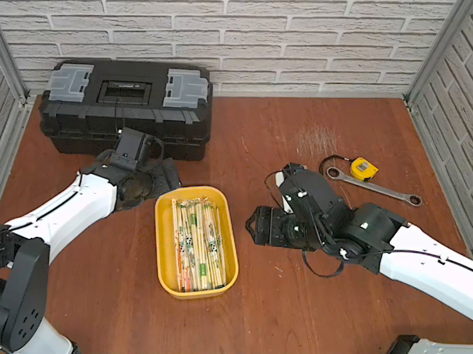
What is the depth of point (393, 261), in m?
0.511
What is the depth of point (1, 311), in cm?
45.3
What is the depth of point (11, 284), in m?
0.450
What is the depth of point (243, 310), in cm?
84.7
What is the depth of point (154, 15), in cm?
107.1
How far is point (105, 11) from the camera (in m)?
1.061
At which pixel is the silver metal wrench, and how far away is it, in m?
(334, 172), 1.053 m
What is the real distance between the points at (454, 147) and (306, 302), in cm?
59.0
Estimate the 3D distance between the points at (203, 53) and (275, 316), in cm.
69.9
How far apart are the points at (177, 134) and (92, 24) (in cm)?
38.8
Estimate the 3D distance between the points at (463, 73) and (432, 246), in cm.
72.4
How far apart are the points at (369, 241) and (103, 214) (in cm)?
37.7
